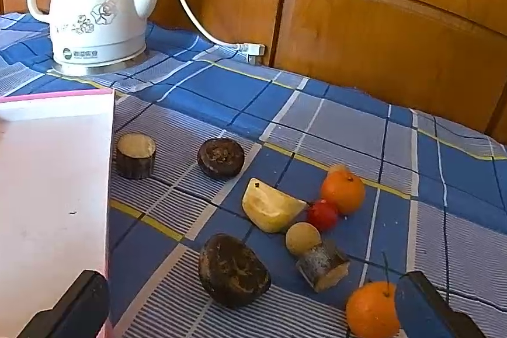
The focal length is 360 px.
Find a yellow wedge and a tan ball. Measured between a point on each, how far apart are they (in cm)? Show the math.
Yellow wedge: at (271, 208), depth: about 27.1 cm
Tan ball: at (302, 238), depth: about 26.0 cm
Offset in the image plane: about 3.1 cm
Depth offset = 27.1 - 26.0 = 1.1 cm
Distance = sqrt(offset in the image plane^2 + depth offset^2) = sqrt(3.1^2 + 1.1^2) = 3.3 cm
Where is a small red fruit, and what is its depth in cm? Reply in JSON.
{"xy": [322, 214], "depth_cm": 28.6}
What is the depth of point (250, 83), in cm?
49.3
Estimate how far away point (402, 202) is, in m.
0.337
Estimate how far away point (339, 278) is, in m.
0.242
